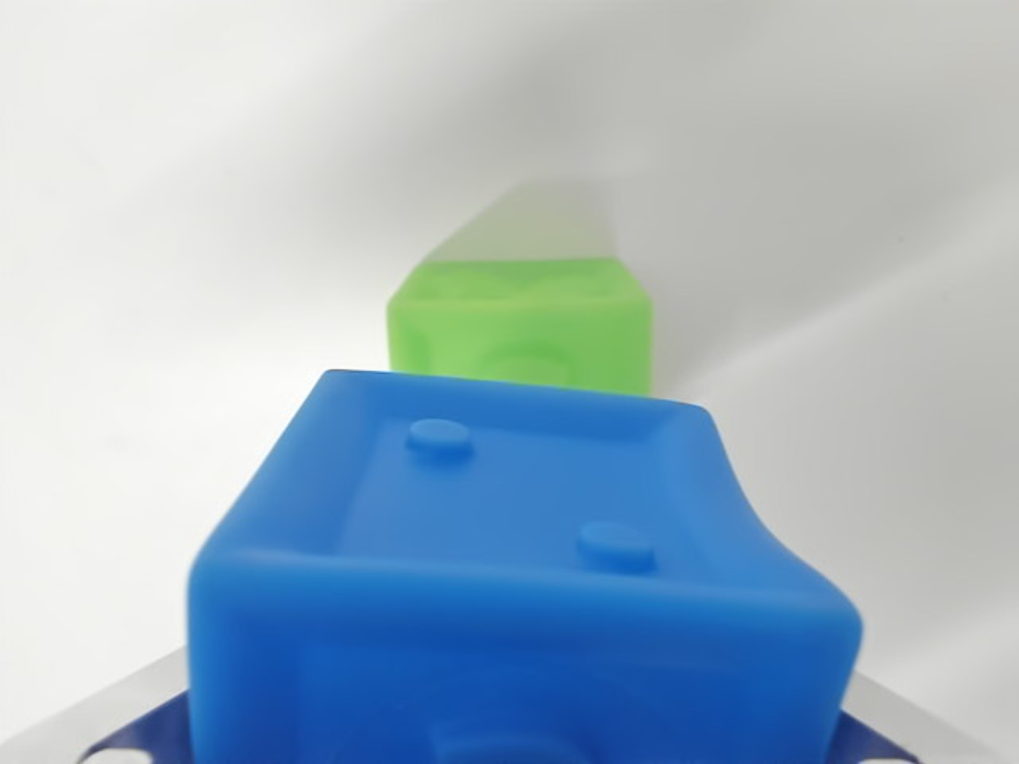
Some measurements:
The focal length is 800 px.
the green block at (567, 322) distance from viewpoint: 6 inches
